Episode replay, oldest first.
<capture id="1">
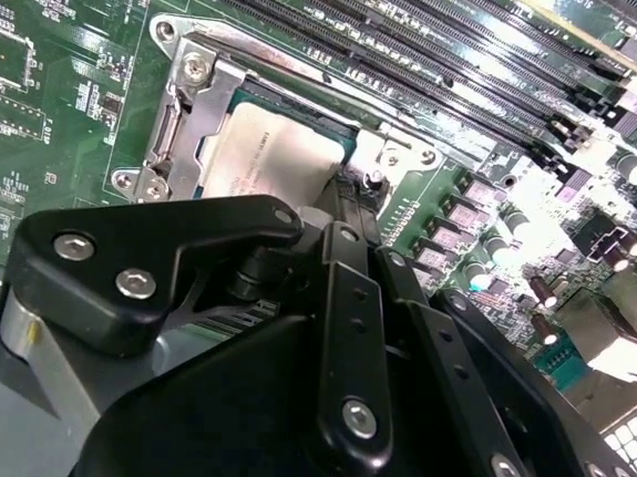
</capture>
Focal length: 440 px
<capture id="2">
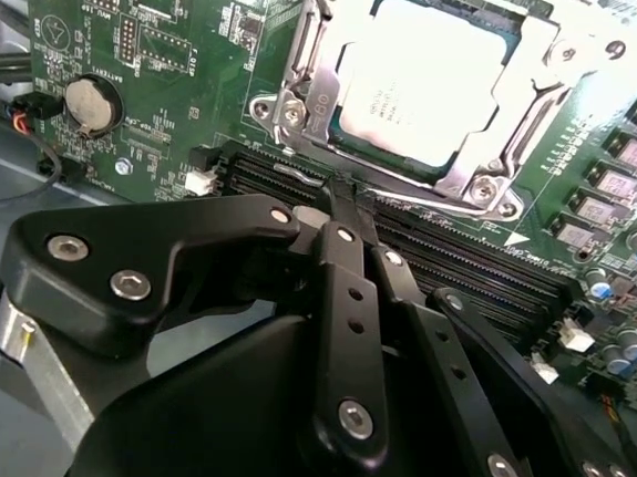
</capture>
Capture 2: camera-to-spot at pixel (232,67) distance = 6.0 inches
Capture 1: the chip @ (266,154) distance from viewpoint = 5.7 inches
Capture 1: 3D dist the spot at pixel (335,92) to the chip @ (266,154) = 1.2 inches
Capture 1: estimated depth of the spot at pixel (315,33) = 5.1 inches
